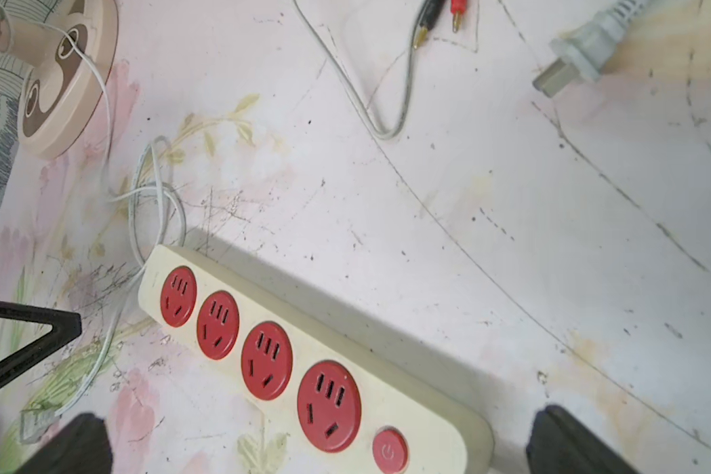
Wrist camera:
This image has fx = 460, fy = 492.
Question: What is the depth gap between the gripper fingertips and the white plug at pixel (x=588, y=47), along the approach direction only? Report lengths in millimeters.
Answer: The gripper's remaining advance to be level with the white plug at pixel (x=588, y=47) is 130 mm.

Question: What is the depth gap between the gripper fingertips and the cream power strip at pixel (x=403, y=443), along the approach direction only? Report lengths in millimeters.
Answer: The gripper's remaining advance to be level with the cream power strip at pixel (x=403, y=443) is 63 mm.

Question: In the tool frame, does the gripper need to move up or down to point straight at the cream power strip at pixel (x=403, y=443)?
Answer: To aim directly at the cream power strip at pixel (x=403, y=443), the end effector must shift, in its own frame, down.

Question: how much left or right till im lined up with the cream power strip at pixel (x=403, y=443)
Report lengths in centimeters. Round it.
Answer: The sideways correction needed to align the end effector with the cream power strip at pixel (x=403, y=443) is 4 cm right.

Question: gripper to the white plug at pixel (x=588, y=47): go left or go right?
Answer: From the hand's current position, the white plug at pixel (x=588, y=47) is to the right.

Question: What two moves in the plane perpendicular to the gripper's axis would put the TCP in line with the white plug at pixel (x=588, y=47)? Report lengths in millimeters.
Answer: The in-plane displacement from the gripper axis to the white plug at pixel (x=588, y=47) amounts to 114 mm right and 46 mm up.

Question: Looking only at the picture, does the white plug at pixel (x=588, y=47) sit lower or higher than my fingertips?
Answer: The white plug at pixel (x=588, y=47) is higher in the picture.

